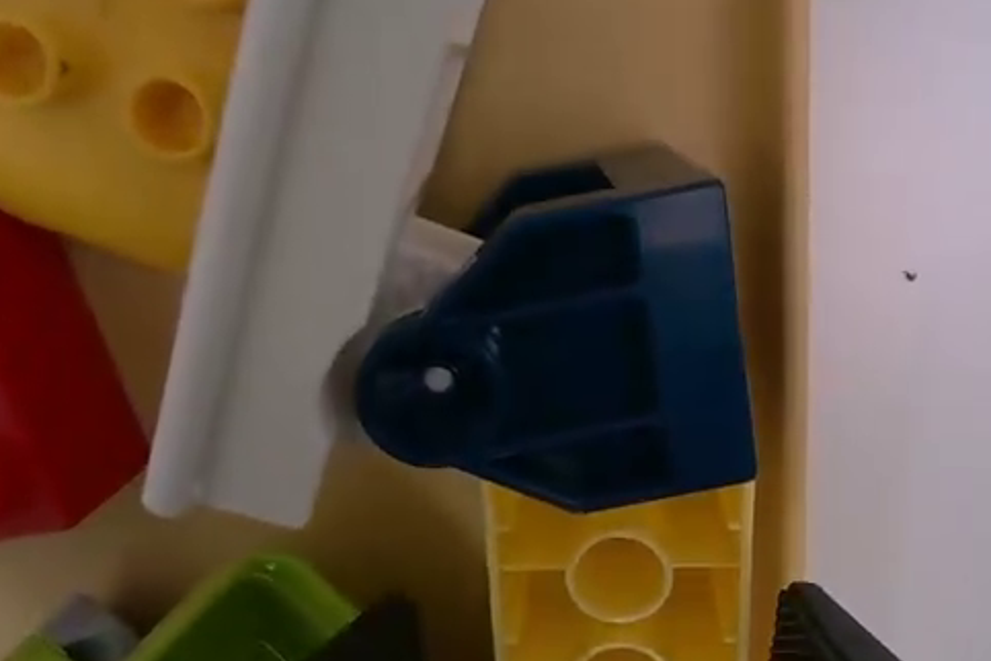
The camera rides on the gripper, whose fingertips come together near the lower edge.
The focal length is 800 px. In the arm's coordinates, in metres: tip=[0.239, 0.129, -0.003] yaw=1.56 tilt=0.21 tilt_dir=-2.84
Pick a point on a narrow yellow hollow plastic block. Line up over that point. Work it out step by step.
Narrow yellow hollow plastic block: at (622, 635)
Spot straight below the gripper: (602, 610)
Offset right in the image ≈ 0.002 m
Offset up in the image ≈ -0.005 m
Image right, in the arm's axes = (cos(yaw), sin(yaw)) = (cos(1.56), sin(1.56)) = (0.011, 1.000)
Image up, in the arm's axes = (-sin(yaw), cos(yaw)) = (-1.000, 0.011)
Move = offset right × image right + offset up × image up = 0.002 × (0.011, 1.000) + (-0.005) × (-1.000, 0.011) = (0.005, 0.002) m
Goal = tip + move = (0.239, 0.129) + (0.005, 0.002) = (0.244, 0.131) m
Distance to move = √(0.005² + 0.002²) = 0.005 m
Already lined up (within 0.02 m)? 0.005 < 0.02, so yes
